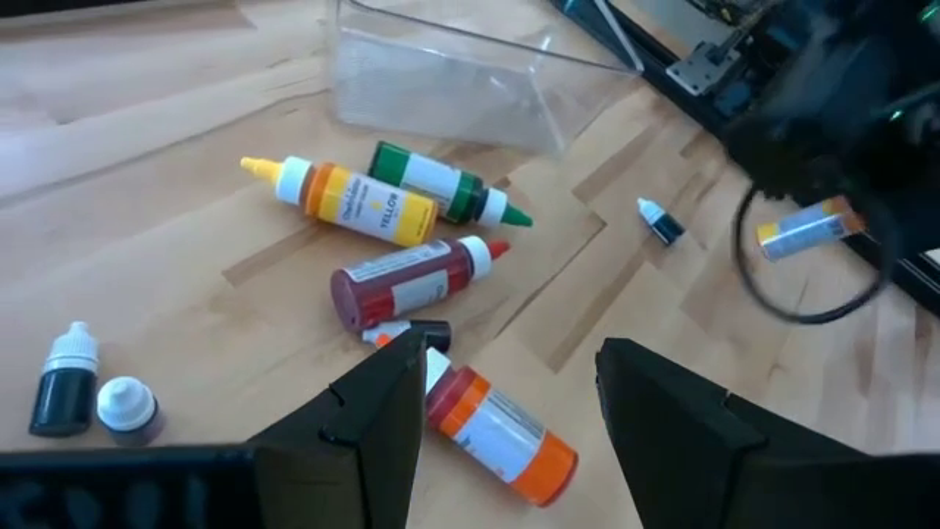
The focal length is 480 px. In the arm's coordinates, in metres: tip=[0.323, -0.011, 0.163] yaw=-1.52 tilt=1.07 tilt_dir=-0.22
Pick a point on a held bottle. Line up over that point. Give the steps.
Held bottle: pixel (807, 228)
Spot straight below the gripper: (342, 508)
Error right in the image: about 0.274 m
Error up in the image: about 0.180 m
Image right, in the arm's axes = (cos(yaw), sin(yaw)) = (cos(-1.52), sin(-1.52)) = (0.051, -0.999)
Image up, in the arm's axes = (-sin(yaw), cos(yaw)) = (0.999, 0.051)
Move = error right * image right + error up * image up = 0.274 * (0.051, -0.999) + 0.180 * (0.999, 0.051) = (0.194, -0.265) m
Goal = tip + move = (0.323, -0.011) + (0.194, -0.265) = (0.517, -0.276) m
Length of the move = sqrt(0.194^2 + (-0.265)^2) = 0.328 m
Lined up before the move (within 0.02 m)? 0.328 >= 0.02, so no
